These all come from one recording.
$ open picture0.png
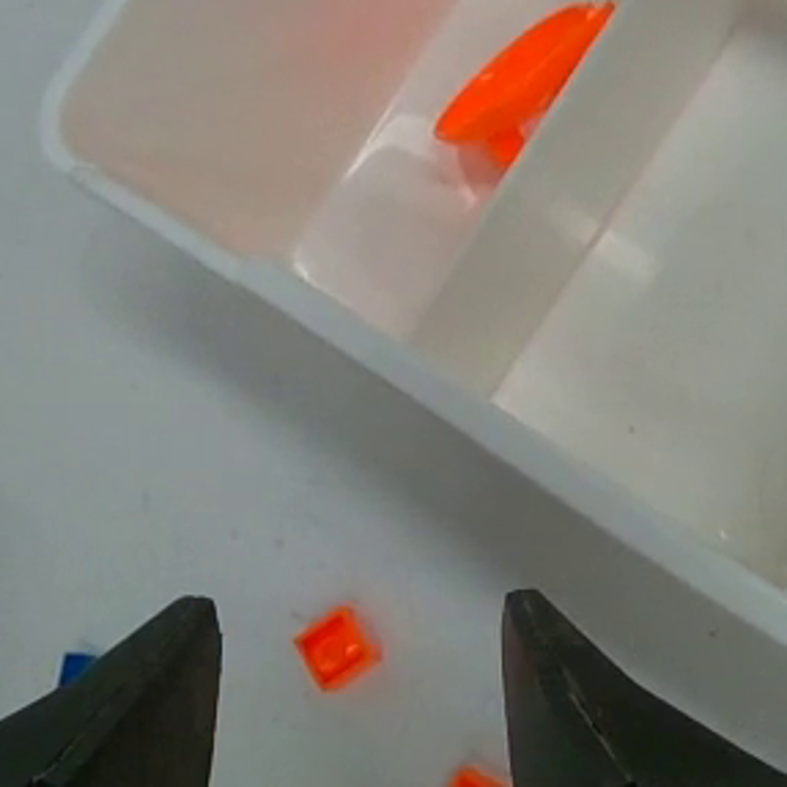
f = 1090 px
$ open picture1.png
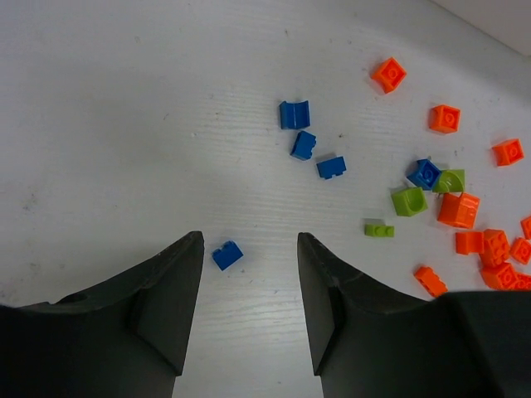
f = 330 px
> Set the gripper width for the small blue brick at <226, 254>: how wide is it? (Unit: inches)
0.7 inches
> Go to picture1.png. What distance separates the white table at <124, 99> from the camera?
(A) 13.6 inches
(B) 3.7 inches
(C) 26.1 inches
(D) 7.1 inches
D
